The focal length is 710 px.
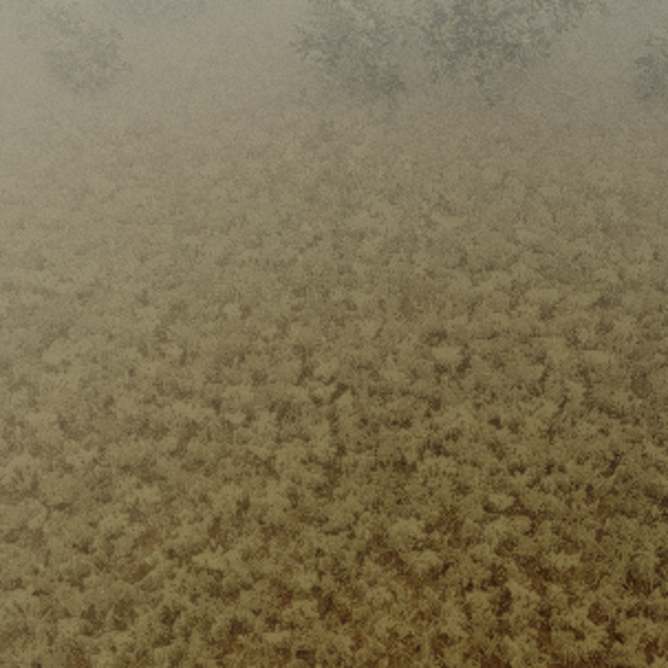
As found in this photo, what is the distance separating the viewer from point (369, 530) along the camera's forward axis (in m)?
12.9

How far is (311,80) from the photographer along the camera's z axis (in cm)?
2756

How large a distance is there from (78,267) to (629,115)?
19.4m

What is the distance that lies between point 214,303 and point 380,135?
10.2 meters

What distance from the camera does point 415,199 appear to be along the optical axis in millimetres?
20803

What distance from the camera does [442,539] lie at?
12.7 metres

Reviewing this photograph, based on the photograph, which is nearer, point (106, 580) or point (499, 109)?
point (106, 580)

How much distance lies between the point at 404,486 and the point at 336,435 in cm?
188

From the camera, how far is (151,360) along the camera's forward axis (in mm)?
16355

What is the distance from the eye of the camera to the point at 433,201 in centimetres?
2088

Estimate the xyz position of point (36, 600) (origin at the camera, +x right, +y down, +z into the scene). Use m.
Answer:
(-4.48, 4.08, 12.04)

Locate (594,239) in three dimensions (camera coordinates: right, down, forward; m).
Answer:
(7.32, -2.67, 18.76)

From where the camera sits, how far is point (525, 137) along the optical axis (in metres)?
23.7

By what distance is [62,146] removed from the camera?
78.9 ft

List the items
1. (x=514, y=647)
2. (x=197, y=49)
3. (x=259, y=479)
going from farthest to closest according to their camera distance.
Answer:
1. (x=197, y=49)
2. (x=259, y=479)
3. (x=514, y=647)

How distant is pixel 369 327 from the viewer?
639 inches

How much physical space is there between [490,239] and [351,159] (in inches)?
221

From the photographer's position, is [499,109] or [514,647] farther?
[499,109]

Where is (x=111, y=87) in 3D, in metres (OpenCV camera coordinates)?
(-8.32, -9.55, 27.98)

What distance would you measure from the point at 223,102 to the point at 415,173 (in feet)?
26.4

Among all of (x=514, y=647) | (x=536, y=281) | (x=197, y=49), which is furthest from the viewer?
(x=197, y=49)

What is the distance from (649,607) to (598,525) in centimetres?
163

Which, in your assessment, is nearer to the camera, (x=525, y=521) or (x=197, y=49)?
(x=525, y=521)
